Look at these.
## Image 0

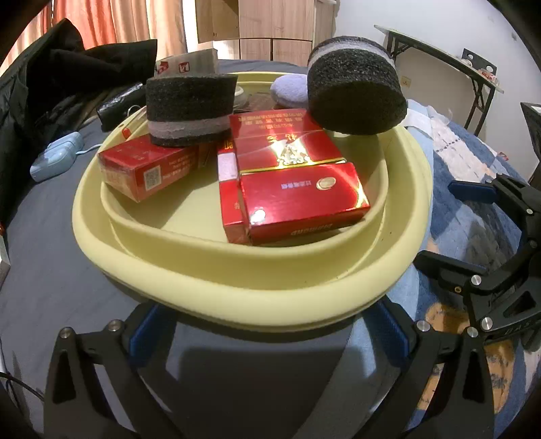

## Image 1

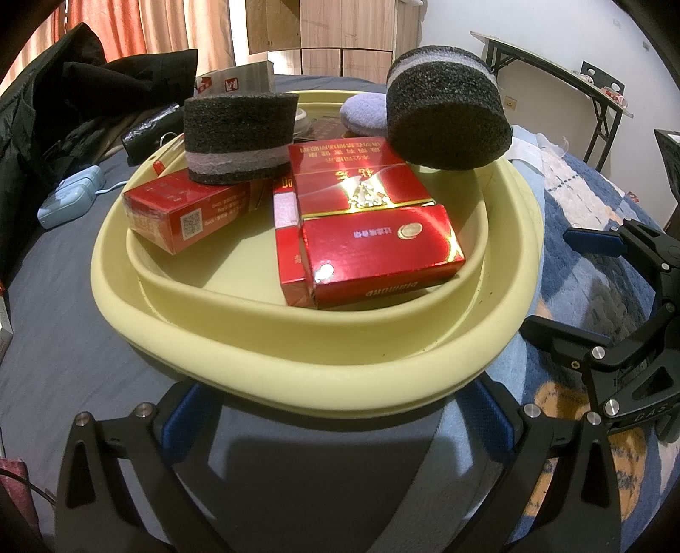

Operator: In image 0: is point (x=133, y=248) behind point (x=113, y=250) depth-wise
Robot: Yes
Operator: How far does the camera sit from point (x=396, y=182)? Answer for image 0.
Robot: 4.6 in
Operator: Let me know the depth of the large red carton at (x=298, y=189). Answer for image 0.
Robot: 3.5 in
